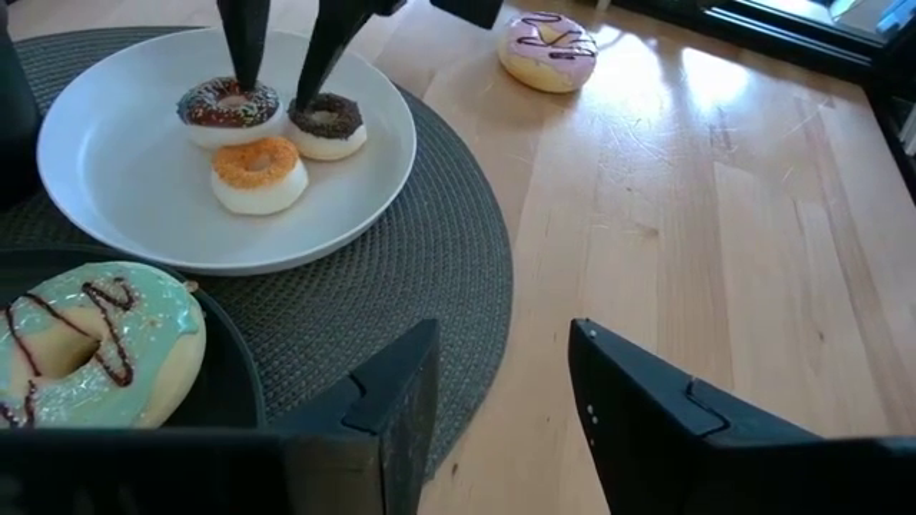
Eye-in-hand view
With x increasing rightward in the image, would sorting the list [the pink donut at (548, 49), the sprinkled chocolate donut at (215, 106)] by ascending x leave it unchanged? no
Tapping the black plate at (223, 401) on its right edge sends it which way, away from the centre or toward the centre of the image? away from the centre
